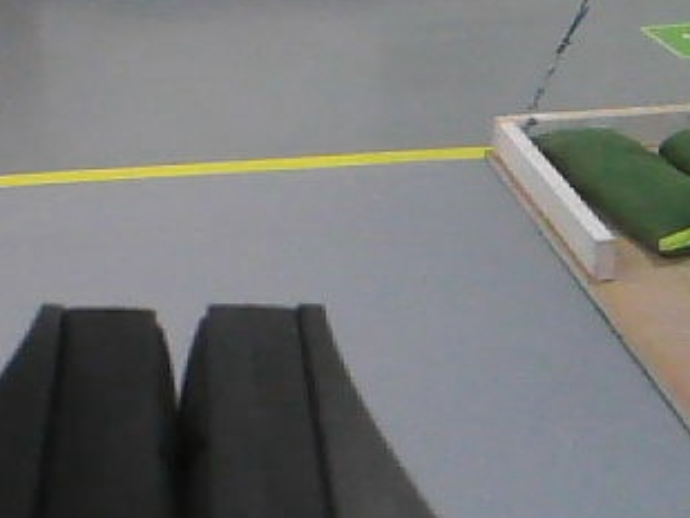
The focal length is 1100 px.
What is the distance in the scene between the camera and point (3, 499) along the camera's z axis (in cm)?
9.5

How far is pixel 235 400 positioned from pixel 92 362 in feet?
0.055

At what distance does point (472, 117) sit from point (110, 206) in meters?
0.881

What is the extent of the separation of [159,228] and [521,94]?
3.375 feet

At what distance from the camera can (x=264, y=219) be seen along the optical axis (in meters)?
2.100

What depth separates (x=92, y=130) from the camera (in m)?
2.467

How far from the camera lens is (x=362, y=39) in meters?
3.030

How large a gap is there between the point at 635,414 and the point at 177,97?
1.425 meters

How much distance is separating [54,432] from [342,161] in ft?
7.344

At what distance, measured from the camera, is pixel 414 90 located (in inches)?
105.88

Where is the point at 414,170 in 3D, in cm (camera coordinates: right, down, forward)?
(14.0, -18.0, 228.9)

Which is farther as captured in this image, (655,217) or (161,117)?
(161,117)

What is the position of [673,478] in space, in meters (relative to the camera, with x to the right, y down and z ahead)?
(0.402, 0.267, 1.519)

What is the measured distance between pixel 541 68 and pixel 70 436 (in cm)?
281.7

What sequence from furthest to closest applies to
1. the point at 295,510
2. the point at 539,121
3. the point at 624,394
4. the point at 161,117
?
the point at 161,117
the point at 539,121
the point at 624,394
the point at 295,510

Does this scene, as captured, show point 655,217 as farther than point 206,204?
No

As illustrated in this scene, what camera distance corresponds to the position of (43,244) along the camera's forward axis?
6.548ft

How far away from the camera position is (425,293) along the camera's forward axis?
1887 mm

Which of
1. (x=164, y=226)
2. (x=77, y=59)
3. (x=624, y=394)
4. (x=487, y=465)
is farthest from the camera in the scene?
(x=77, y=59)

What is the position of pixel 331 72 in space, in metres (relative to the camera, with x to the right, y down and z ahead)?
(-0.030, -0.471, 2.798)

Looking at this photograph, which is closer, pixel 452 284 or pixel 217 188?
pixel 452 284

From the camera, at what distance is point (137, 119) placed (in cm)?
252.2

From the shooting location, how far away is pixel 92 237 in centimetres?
202.5
